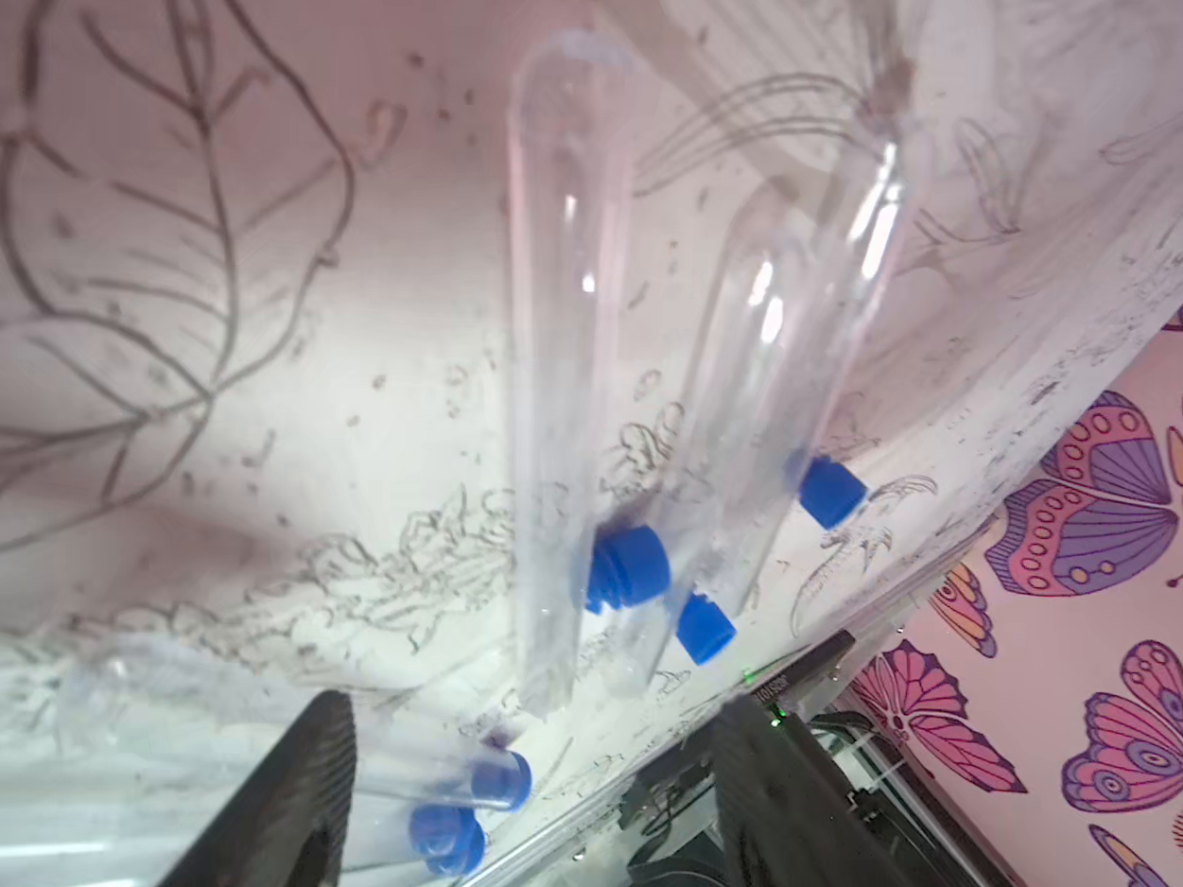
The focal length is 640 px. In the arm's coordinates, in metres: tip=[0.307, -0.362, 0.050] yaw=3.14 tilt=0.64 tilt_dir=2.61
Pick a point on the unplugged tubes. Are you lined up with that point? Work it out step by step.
Unplugged tubes: at (565, 365)
Going straight down, the gripper lands at: (443, 553)
Gap right in the picture ≈ 0.025 m
Gap up in the picture ≈ 0.032 m
Picture right, in the arm's axes = (cos(yaw), sin(yaw)) = (cos(3.14), sin(3.14)) = (-1.000, 0.002)
Picture up, in the arm's axes = (-sin(yaw), cos(yaw)) = (-0.002, -1.000)
Move = gap right * picture right + gap up * picture up = 0.025 * (-1.000, 0.002) + 0.032 * (-0.002, -1.000) = (-0.025, -0.032) m
Target = tip + move = (0.307, -0.362) + (-0.025, -0.032) = (0.282, -0.394) m
Distance to move = sqrt((-0.025)^2 + (-0.032)^2) = 0.041 m
Lined up (within 0.02 m)? 0.041 >= 0.02, so no
